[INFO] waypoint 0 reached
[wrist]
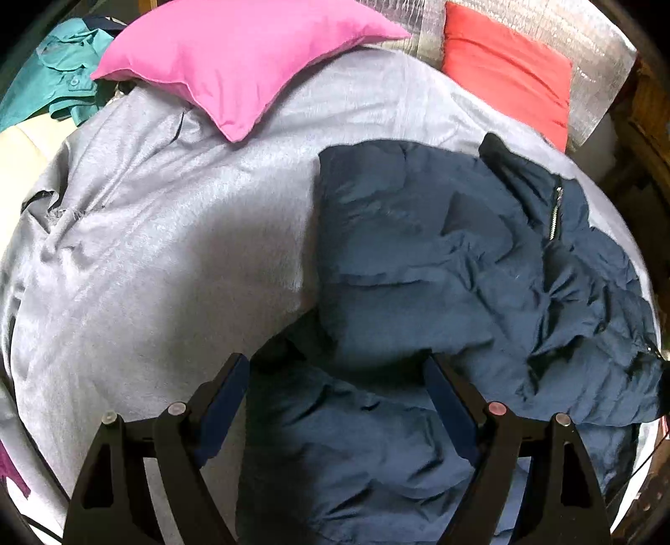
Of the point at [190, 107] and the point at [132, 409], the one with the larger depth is the point at [190, 107].
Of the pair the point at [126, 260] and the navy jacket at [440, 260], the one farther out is the point at [126, 260].
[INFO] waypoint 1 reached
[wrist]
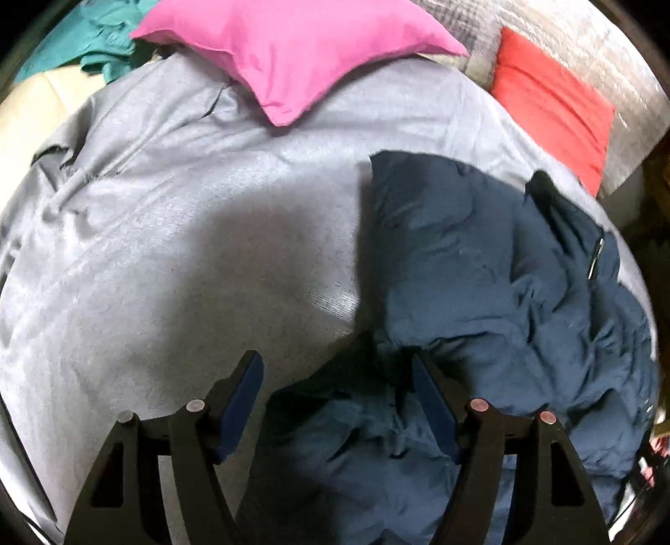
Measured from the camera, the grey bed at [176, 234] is 0.159 metres away.
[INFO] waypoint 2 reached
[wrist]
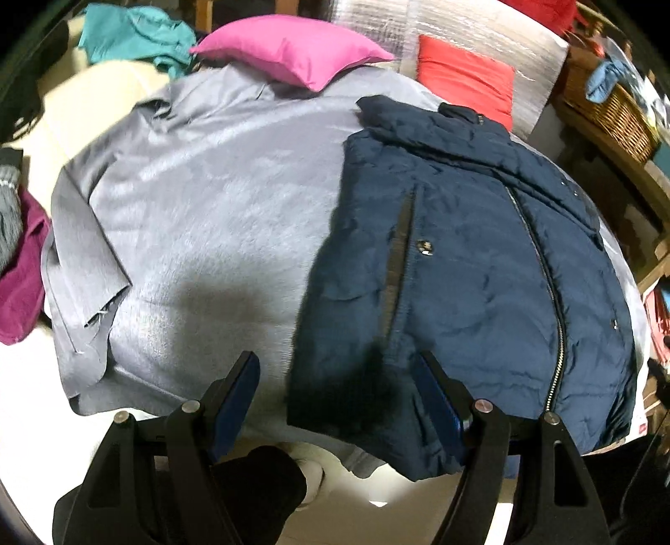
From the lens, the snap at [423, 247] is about 0.189 metres away.
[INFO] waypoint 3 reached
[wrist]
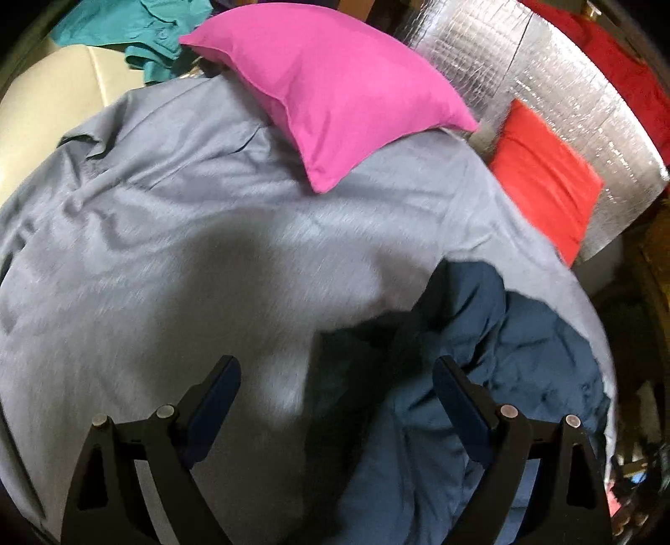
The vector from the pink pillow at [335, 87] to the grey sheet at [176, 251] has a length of 0.238 metres.
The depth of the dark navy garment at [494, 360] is 0.157 metres.
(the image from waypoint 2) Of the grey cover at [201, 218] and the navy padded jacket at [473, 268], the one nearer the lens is the navy padded jacket.
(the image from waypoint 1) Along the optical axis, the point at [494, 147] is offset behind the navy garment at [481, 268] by 0.153 metres.
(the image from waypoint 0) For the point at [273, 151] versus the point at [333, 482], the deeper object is the point at [273, 151].
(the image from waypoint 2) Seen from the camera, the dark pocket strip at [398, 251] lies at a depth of 0.188 metres.
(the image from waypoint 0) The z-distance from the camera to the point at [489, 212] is 0.162 metres.
